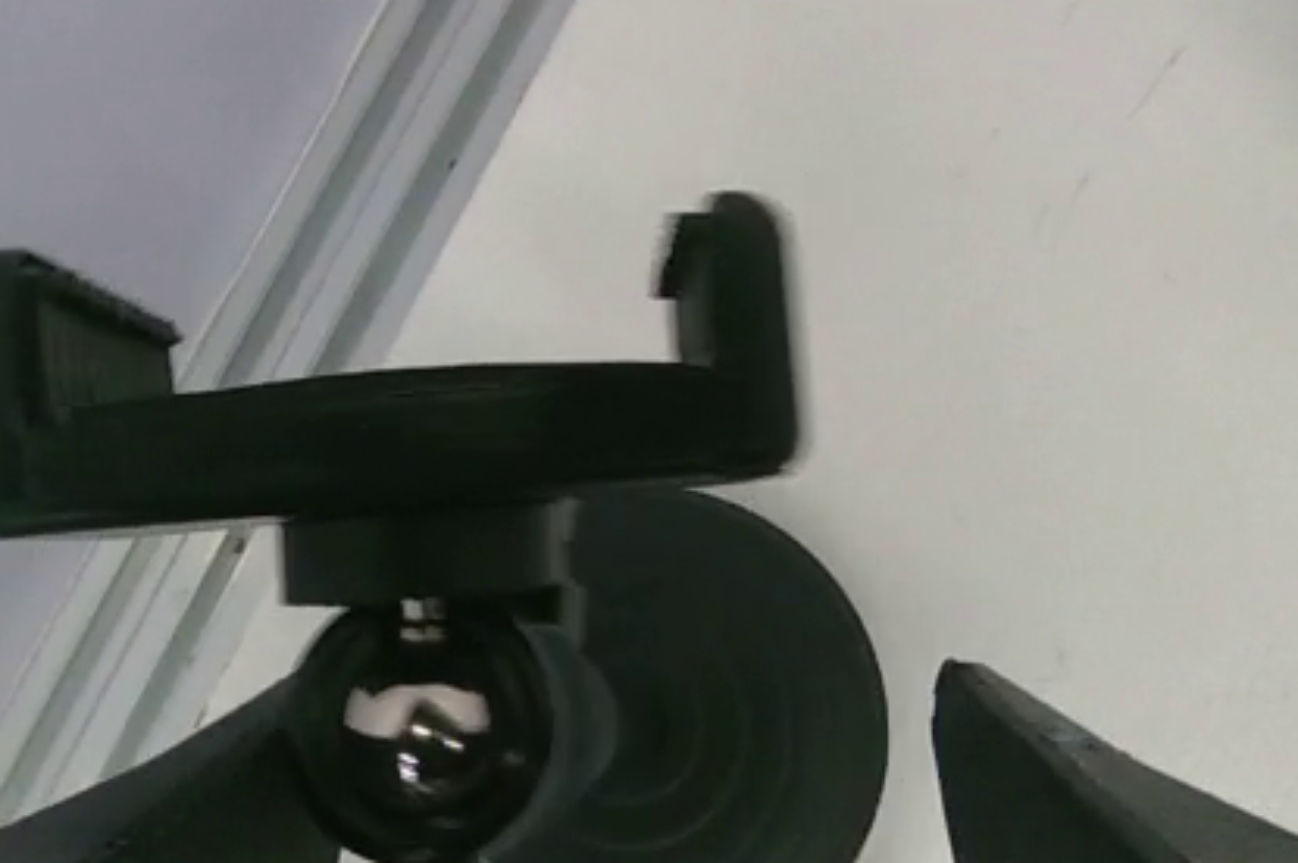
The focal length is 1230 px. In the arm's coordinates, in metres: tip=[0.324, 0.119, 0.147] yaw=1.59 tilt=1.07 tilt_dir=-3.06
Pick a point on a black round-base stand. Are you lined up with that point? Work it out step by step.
Black round-base stand: pixel (724, 823)
Going straight down, the gripper lands at: (645, 689)
Error right in the picture ≈ 0.001 m
Error up in the picture ≈ -0.021 m
Picture right, in the arm's axes = (cos(yaw), sin(yaw)) = (cos(1.59), sin(1.59)) = (-0.019, 1.000)
Picture up, in the arm's axes = (-sin(yaw), cos(yaw)) = (-1.000, -0.019)
Move = error right · picture right + error up · picture up = 0.001 · (-0.019, 1.000) + (-0.021) · (-1.000, -0.019) = (0.021, 0.001) m
Goal = tip + move = (0.324, 0.119) + (0.021, 0.001) = (0.345, 0.120) m
Length of the move = √(0.021² + 0.001²) = 0.021 m
Lined up (within 0.02 m)? 0.021 ≥ 0.02, so no
